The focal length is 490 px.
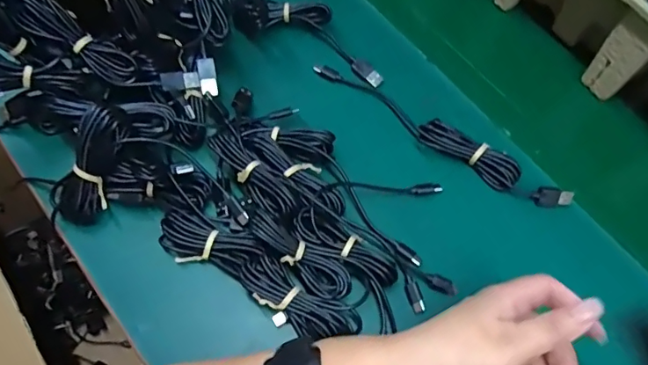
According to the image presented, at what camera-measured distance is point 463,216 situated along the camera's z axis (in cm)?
44.6

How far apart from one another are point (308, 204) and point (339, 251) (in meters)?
0.043

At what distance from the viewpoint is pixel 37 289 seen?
2.697 ft

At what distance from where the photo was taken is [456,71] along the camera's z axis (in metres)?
0.628

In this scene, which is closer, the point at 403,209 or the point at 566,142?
the point at 403,209

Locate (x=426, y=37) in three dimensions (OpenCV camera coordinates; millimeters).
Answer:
(133, -185, 634)

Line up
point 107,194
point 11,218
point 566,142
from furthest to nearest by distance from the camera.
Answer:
point 11,218, point 566,142, point 107,194

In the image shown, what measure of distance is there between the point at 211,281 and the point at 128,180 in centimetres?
10.8

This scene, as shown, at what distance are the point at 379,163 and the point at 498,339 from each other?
22.8 centimetres

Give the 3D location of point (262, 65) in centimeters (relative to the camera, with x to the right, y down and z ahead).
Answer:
(-5.5, -10.6, 45.8)

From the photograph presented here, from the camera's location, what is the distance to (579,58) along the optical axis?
50.2cm

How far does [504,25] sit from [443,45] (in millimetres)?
88

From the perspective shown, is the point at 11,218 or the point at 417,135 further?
the point at 11,218

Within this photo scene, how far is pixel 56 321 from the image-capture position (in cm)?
83.2

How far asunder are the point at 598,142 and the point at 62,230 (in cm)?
52.0

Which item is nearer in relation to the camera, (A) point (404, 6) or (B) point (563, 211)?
(B) point (563, 211)

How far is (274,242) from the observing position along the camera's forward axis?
1.163 ft

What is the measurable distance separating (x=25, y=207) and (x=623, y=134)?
868 mm

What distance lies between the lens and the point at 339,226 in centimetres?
38.3

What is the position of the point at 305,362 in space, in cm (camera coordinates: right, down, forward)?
(-1.0, 10.3, 27.8)

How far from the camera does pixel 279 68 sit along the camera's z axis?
0.459m

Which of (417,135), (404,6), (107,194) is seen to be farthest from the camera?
(404,6)

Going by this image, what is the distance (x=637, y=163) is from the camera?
19.47 inches
